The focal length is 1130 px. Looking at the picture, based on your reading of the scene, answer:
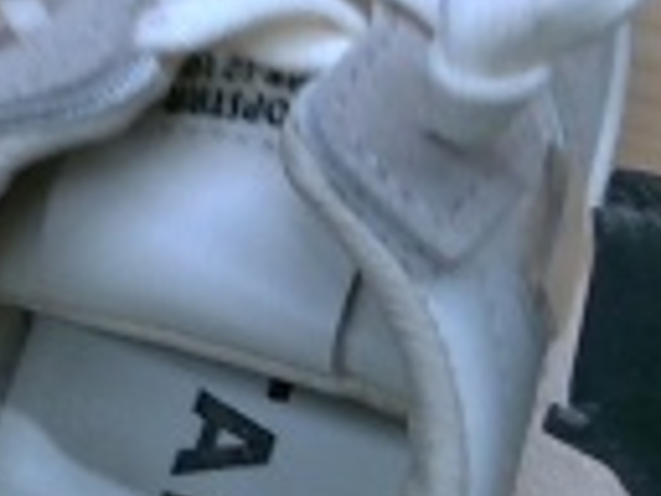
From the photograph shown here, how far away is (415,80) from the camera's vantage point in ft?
0.286

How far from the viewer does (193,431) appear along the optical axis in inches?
4.36

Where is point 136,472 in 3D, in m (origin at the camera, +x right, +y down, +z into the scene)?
(-0.019, 0.022, 0.110)

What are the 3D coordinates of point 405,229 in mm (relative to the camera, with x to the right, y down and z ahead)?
(5, -1, 89)

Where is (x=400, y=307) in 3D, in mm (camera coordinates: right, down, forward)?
(5, 5, 98)

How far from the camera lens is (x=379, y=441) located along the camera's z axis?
0.362ft

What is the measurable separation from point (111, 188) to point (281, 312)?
0.77 inches

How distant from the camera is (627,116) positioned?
174 mm

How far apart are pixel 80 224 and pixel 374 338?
29 mm

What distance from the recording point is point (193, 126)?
0.105m

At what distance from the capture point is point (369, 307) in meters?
0.102

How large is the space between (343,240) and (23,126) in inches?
1.14

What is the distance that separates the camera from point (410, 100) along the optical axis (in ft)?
0.285

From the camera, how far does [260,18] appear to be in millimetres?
105

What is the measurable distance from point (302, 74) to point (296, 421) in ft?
0.108

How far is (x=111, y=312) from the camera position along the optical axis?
105mm
